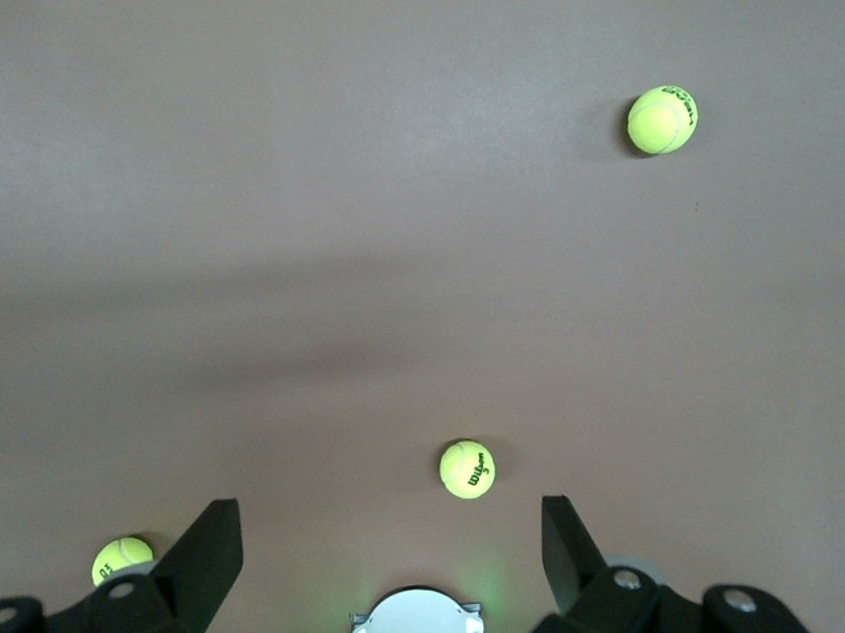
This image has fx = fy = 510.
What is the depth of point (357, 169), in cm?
56.4
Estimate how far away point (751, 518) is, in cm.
69.7
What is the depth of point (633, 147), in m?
0.565
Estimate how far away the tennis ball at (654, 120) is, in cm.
48.0
